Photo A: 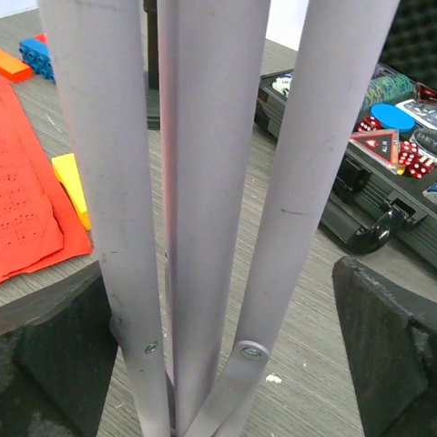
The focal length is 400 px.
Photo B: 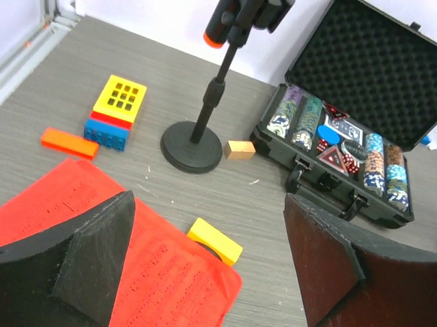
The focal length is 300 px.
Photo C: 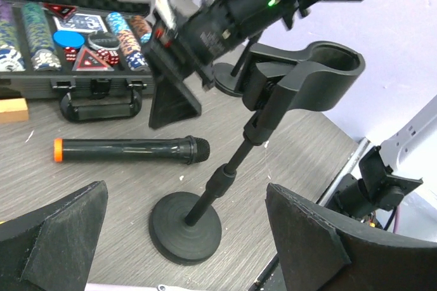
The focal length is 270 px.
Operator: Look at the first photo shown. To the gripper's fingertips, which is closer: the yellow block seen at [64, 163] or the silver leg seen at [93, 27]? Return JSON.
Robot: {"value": "silver leg"}
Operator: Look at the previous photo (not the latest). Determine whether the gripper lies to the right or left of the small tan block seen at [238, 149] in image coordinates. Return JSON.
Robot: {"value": "left"}
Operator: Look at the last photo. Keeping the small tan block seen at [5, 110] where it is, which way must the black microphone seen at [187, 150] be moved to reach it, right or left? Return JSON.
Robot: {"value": "left"}
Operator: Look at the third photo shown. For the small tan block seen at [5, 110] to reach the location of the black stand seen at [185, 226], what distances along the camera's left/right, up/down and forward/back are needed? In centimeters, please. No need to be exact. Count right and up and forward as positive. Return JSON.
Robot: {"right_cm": 26, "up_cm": -17, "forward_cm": -1}
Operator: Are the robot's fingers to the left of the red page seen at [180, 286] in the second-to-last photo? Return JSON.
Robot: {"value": false}
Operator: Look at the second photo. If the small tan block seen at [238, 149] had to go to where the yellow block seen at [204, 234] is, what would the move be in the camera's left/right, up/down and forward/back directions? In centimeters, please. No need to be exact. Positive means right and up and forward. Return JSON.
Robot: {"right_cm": -6, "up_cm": -12, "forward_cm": -13}
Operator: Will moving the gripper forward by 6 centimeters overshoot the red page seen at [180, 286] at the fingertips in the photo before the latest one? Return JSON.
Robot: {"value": true}
